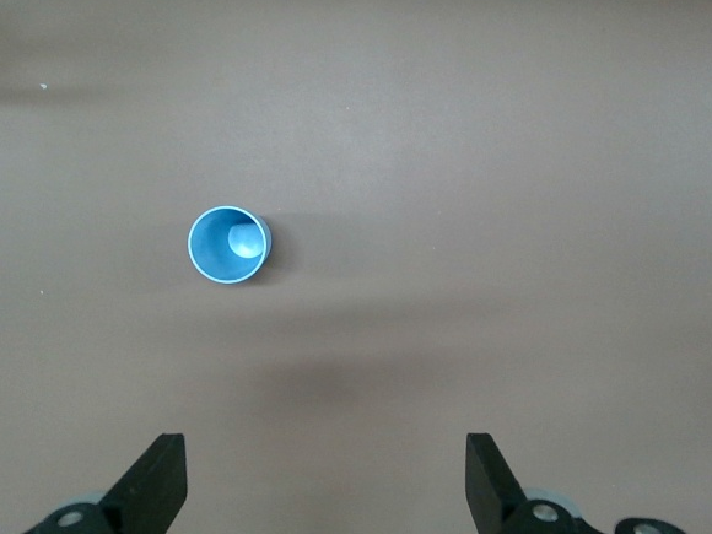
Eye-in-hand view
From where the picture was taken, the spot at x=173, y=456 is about 6in away.
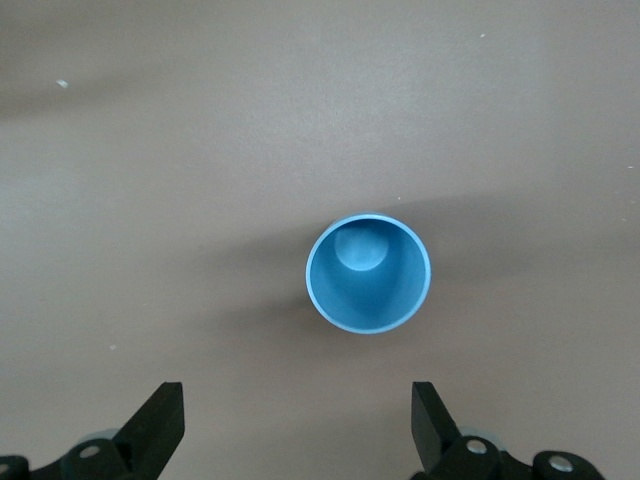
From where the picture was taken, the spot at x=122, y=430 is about 5in away.
